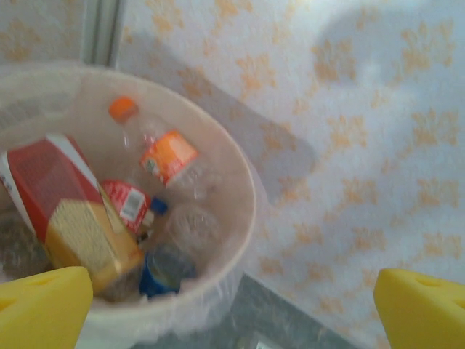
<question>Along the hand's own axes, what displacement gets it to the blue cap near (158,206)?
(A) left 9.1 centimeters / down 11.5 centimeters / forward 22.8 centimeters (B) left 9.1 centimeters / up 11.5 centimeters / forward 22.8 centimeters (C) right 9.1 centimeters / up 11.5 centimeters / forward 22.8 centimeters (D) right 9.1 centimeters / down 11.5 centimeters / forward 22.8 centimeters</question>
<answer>(A)</answer>
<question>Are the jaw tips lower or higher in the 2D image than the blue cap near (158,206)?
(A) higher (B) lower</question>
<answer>(B)</answer>
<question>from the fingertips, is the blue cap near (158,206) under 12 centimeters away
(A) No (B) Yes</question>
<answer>(A)</answer>
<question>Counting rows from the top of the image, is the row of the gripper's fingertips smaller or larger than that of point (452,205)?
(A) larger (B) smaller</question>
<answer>(A)</answer>
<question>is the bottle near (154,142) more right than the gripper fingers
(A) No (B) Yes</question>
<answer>(A)</answer>
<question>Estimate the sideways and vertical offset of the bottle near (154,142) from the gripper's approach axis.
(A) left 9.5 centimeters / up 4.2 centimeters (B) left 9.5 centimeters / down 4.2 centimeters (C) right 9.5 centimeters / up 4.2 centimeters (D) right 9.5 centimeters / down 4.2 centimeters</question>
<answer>(B)</answer>
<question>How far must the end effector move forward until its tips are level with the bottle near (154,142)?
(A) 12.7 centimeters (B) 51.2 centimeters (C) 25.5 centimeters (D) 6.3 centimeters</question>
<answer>(C)</answer>
